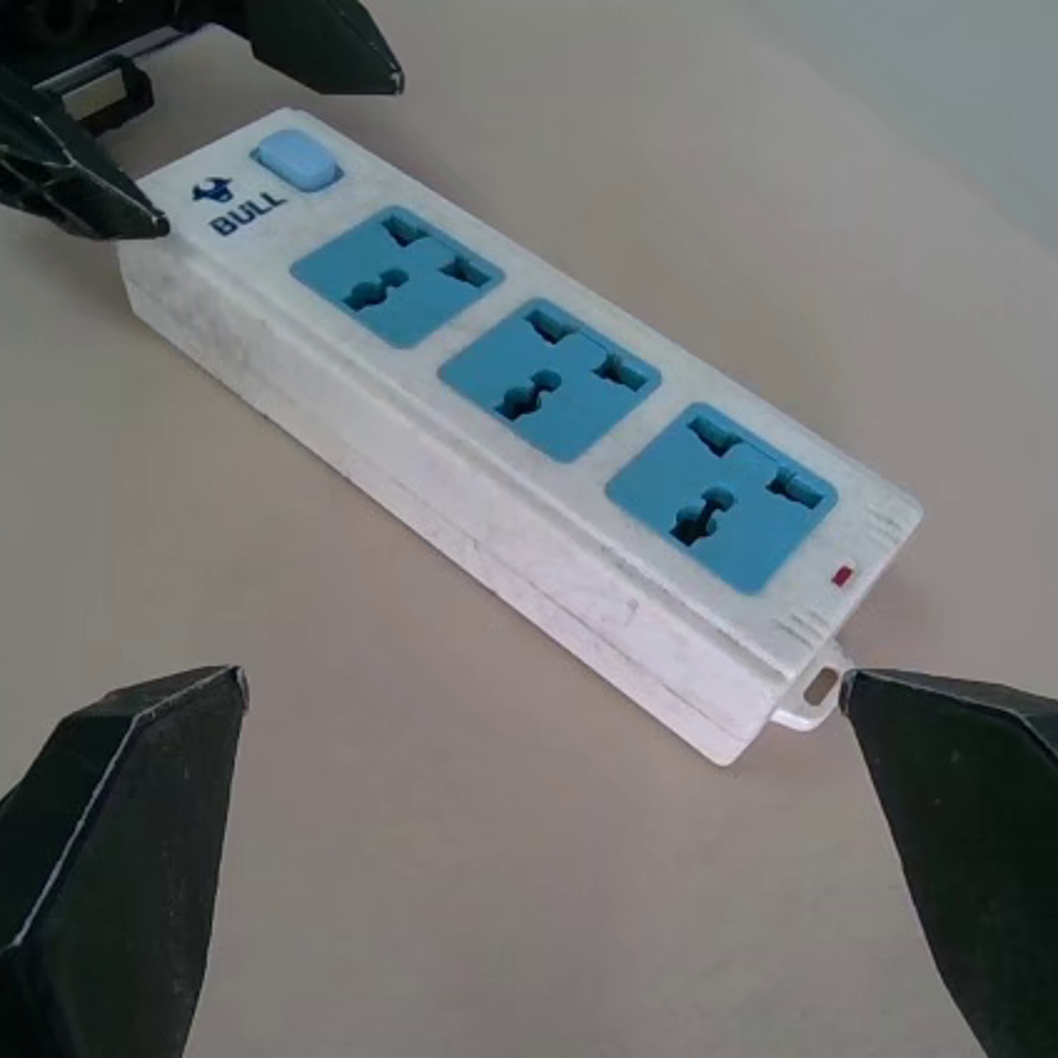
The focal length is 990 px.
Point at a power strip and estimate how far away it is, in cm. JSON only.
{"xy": [622, 492], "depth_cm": 19.3}
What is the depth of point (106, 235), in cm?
21.1
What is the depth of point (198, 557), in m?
0.22
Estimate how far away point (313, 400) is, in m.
0.22
